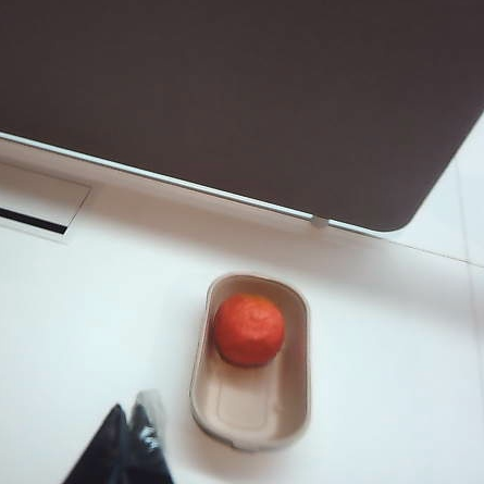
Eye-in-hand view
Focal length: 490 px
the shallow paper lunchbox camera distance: 0.491m
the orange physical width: 0.068m
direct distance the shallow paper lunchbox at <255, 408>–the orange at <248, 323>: 0.092m
